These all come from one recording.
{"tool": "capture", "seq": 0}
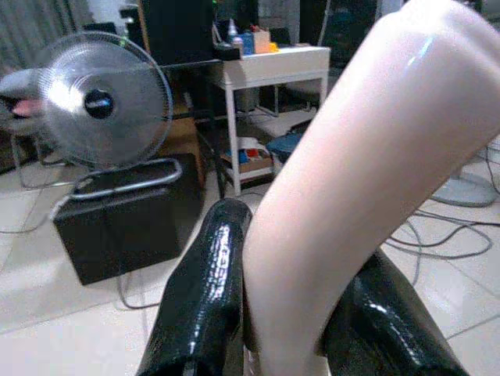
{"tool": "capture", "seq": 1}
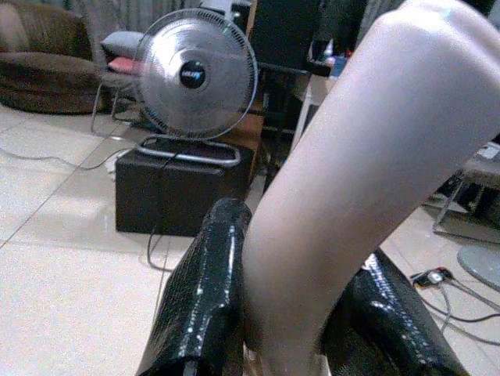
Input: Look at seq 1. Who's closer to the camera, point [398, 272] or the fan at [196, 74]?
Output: point [398, 272]
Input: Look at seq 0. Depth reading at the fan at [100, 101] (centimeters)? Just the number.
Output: 96.3
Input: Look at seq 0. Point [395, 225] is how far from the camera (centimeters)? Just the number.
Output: 6.1
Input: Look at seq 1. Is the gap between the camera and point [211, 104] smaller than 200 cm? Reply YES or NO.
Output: YES
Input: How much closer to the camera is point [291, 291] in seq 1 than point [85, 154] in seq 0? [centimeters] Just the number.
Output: 93.2
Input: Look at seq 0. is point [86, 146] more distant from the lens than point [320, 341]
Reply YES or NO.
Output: YES
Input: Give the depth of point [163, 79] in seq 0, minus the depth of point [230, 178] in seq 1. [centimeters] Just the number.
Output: -17.6
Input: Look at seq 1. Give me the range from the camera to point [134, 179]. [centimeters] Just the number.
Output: 104.8
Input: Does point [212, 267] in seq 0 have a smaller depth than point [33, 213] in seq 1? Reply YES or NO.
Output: YES
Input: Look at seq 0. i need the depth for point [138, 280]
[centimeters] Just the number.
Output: 107.6
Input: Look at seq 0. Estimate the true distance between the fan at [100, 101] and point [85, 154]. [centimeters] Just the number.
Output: 17.2
